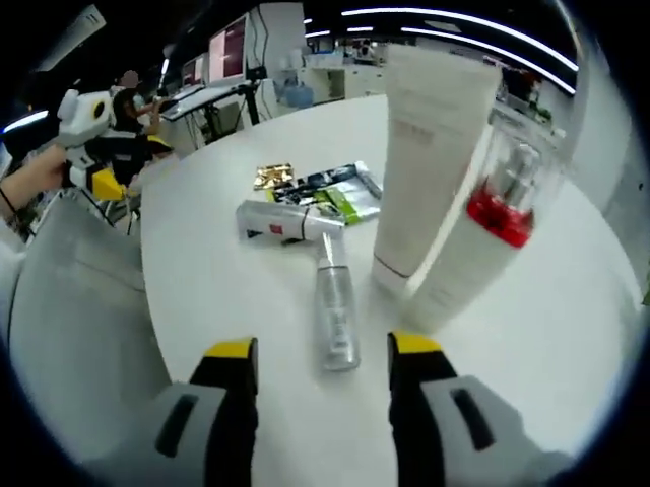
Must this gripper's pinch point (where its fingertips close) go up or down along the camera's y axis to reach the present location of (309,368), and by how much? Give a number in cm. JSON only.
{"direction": "down", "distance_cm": 4.5}

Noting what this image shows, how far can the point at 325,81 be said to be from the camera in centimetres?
290.4

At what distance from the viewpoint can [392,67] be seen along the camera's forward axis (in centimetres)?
7.7

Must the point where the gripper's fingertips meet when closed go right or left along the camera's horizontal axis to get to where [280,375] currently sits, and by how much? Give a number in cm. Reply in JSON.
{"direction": "left", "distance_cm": 4.5}

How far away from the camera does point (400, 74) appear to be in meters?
0.08

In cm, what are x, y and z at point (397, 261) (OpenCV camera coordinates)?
(5.6, 1.4, 15.3)

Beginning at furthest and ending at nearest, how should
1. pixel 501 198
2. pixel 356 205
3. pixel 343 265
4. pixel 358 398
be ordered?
pixel 356 205, pixel 343 265, pixel 358 398, pixel 501 198

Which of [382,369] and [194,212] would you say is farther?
[194,212]

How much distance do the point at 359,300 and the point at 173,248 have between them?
0.814 feet

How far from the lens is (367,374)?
0.14 m

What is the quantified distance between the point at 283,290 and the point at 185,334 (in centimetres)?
11.4

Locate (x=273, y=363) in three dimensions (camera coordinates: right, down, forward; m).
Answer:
(-0.040, 0.099, 0.150)

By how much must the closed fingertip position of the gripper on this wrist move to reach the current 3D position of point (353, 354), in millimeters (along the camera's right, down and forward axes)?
(10, 20, 1)

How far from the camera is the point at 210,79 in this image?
57.4 centimetres

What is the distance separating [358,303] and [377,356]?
0.167ft

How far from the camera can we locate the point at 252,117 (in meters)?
0.71

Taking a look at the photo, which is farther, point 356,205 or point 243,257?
point 356,205

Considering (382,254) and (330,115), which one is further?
(330,115)

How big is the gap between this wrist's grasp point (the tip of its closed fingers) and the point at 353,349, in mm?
20

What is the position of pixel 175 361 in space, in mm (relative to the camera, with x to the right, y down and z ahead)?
(-142, 115, 144)

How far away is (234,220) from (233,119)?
2.09 m

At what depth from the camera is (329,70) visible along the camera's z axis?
275.3 centimetres

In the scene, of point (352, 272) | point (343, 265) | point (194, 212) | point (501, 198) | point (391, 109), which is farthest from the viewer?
point (194, 212)

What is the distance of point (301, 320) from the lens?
0.17 metres

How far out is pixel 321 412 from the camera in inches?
4.83

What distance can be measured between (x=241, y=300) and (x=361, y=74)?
9.547 feet

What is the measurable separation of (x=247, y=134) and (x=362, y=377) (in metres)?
0.57
